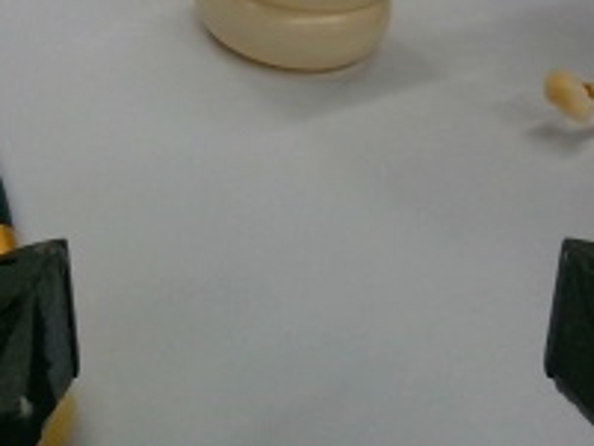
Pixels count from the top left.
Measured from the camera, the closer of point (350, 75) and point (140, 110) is point (140, 110).
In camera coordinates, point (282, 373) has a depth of 202 mm.
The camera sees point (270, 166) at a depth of 271 mm.
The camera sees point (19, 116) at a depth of 263 mm.
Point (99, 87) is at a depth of 288 mm.
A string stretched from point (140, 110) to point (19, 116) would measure 51 mm.
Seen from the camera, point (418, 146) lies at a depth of 301 mm.
